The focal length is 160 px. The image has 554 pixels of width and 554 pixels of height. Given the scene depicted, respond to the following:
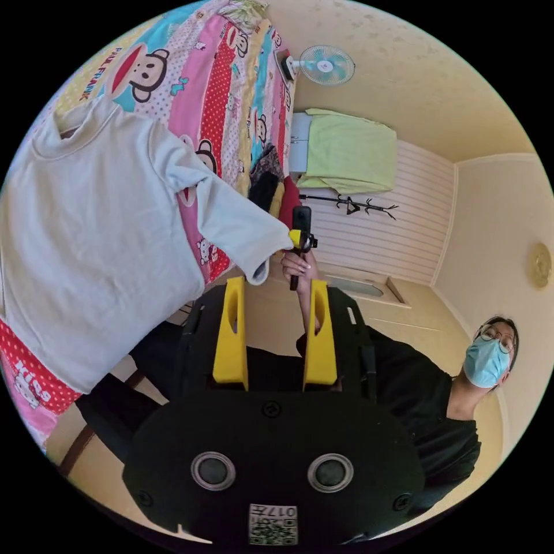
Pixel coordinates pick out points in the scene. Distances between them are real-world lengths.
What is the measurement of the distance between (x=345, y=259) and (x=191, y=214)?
2.18 metres

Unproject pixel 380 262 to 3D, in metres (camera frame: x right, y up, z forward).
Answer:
(1.430, 0.289, 2.056)

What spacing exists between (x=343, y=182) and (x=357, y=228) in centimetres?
63.6

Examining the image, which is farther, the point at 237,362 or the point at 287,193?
the point at 287,193

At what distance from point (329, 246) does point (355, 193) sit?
2.639ft

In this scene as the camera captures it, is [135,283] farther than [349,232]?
No

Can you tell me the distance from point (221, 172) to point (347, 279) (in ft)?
6.95

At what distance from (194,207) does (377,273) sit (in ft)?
7.97

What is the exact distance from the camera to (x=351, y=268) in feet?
7.28

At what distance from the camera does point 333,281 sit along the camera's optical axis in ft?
6.87

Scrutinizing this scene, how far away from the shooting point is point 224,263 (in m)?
0.55

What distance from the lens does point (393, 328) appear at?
1233 mm

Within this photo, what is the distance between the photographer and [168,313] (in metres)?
0.34

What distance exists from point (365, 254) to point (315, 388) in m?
2.38

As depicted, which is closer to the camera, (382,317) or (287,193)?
(287,193)

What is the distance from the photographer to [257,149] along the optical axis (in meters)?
0.56

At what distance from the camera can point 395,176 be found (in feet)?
4.49

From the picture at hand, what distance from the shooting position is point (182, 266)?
14.53 inches

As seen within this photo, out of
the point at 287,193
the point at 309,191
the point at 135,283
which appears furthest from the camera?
the point at 309,191

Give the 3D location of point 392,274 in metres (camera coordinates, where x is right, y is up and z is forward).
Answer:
(1.678, 0.121, 2.076)

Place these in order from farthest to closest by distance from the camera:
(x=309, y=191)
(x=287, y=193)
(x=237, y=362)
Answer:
(x=309, y=191), (x=287, y=193), (x=237, y=362)

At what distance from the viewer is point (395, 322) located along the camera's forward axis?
4.275 feet

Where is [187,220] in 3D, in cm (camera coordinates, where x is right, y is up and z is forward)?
(-24.0, 15.9, 36.2)
